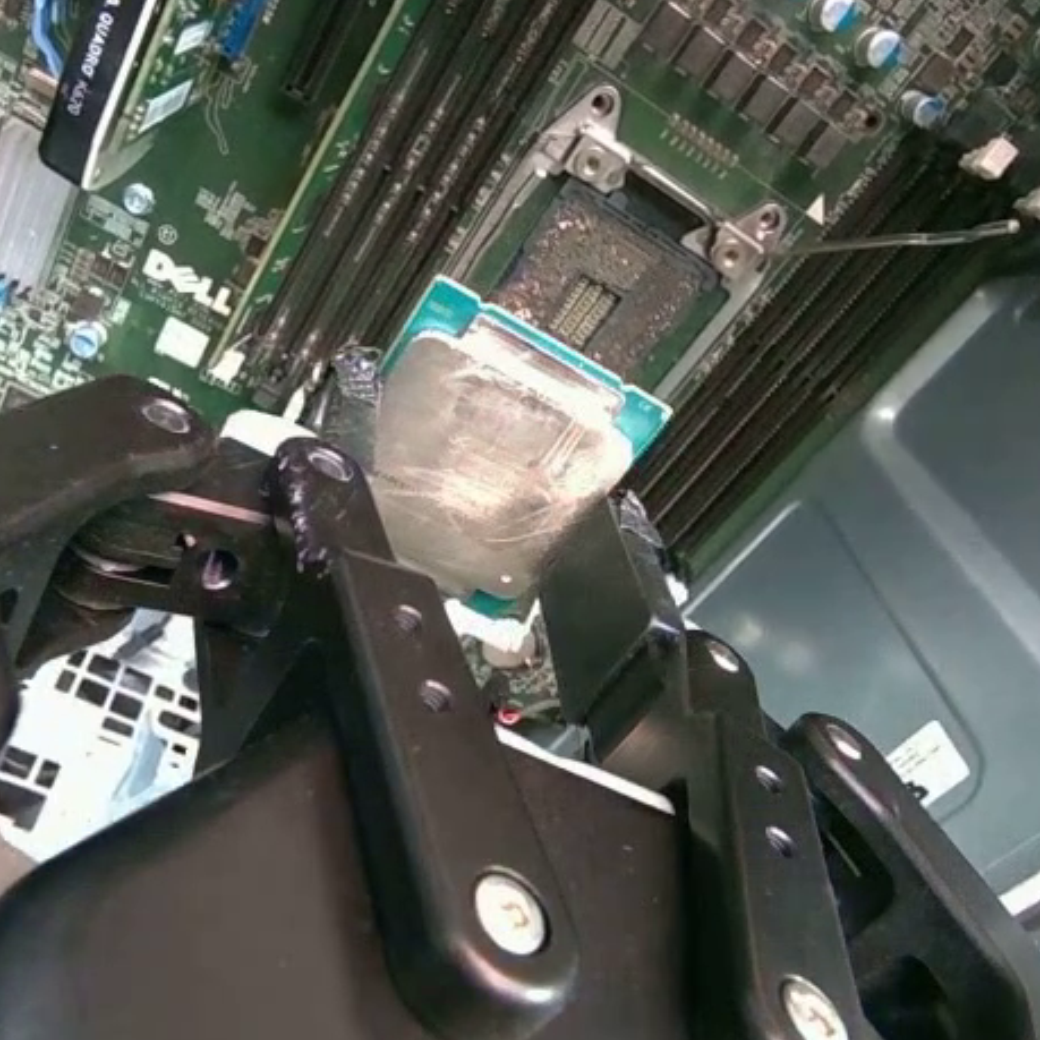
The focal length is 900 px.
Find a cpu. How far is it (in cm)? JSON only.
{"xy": [495, 456], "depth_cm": 14.4}
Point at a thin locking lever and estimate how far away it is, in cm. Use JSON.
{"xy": [925, 239], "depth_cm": 23.9}
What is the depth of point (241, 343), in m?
0.247
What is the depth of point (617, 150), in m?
0.227
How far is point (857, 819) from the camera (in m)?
0.102
